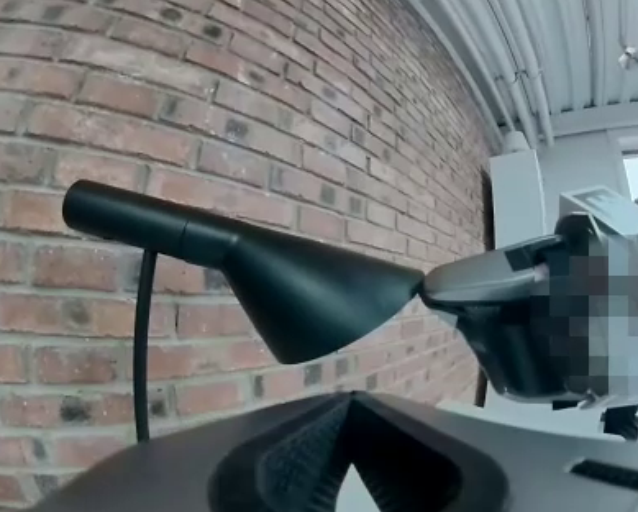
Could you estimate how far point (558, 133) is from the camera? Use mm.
The depth is 1651 mm.
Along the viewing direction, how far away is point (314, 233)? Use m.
It's roughly 0.465 m from the lens.
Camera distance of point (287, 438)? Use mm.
That's 64 mm.
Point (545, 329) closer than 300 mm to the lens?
Yes
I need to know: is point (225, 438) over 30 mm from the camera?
Yes
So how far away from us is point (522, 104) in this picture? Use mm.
1290 mm.
